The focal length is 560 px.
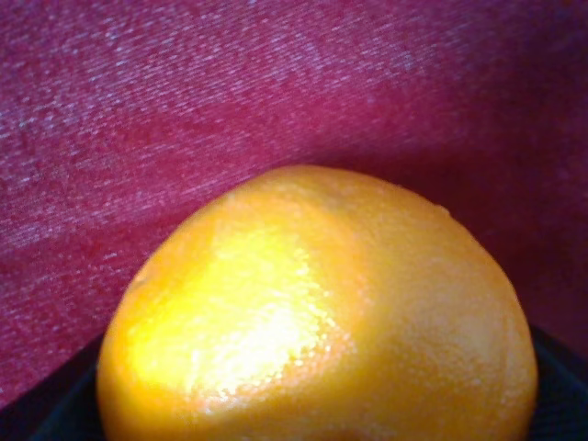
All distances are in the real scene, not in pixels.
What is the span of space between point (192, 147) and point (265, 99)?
0.021m

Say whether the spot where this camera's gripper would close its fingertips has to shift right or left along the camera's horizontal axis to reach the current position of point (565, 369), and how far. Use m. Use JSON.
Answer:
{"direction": "right", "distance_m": 0.047}

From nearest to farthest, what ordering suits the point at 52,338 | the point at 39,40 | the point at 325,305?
the point at 325,305
the point at 39,40
the point at 52,338

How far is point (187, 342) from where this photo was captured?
0.077 metres

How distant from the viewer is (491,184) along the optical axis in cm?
14.3

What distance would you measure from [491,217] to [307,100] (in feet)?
0.187

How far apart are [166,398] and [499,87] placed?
10.6 cm

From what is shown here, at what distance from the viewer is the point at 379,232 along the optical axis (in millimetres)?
81

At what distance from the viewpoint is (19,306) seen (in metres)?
0.139

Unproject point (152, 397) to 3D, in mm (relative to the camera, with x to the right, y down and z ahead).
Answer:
(-20, 24, 78)

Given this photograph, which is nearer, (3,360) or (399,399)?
(399,399)

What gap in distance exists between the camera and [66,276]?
0.138m

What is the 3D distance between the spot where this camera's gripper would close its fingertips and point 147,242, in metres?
0.050

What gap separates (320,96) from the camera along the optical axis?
13.2 centimetres

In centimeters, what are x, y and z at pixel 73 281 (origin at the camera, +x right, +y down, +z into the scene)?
(-5.6, 1.4, 13.9)

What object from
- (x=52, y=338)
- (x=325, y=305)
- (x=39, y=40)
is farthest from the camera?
(x=52, y=338)

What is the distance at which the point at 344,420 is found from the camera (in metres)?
0.074

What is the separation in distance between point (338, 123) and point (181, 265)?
65 millimetres

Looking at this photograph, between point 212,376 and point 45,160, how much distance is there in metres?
0.081

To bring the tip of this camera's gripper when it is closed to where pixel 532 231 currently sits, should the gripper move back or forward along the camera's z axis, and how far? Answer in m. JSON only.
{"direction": "forward", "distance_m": 0.025}

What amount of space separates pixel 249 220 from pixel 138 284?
0.023m

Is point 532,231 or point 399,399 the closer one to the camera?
point 399,399

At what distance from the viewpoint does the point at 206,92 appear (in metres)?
0.129

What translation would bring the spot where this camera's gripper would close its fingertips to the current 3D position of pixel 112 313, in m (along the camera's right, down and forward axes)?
(-0.051, -0.007, 0.018)

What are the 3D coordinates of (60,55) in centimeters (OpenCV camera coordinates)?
(-5.3, -3.7, 12.4)

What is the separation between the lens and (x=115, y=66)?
12.6 cm

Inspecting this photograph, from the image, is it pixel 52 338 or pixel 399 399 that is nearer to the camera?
pixel 399 399
